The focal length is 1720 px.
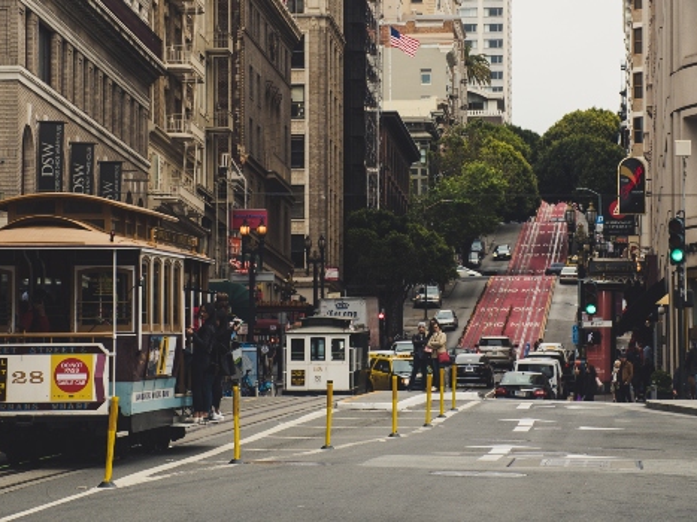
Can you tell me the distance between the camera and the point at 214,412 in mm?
26783

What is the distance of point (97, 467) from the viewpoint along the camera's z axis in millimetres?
19872

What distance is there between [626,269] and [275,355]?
14821 mm

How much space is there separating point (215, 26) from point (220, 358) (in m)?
56.4

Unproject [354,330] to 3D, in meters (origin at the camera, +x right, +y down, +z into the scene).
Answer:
(0.18, 2.06, 51.03)

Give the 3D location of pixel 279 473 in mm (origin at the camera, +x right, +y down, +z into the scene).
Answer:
(-724, 2245, 18137)

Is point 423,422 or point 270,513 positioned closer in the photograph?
point 270,513

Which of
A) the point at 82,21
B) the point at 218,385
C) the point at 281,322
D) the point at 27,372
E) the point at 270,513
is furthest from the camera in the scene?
the point at 281,322

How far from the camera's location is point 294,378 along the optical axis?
50.1 m

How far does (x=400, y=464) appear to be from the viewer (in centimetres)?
1931

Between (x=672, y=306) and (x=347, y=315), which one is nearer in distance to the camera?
(x=672, y=306)

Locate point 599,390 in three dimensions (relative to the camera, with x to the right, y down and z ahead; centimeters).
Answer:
(929, 478, 6347)

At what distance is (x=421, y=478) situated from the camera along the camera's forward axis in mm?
17554

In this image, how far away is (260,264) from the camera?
61.0m

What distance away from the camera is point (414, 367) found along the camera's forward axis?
48010 millimetres

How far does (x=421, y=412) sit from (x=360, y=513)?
18.7 m

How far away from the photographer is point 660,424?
29317 millimetres

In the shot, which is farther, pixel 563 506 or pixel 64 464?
pixel 64 464

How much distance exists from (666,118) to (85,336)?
4407 cm

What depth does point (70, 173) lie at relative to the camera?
50340 millimetres

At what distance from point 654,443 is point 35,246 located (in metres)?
9.19

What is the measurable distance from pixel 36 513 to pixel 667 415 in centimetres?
2107

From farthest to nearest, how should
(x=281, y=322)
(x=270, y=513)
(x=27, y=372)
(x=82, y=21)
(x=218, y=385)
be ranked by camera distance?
(x=281, y=322) → (x=82, y=21) → (x=218, y=385) → (x=27, y=372) → (x=270, y=513)
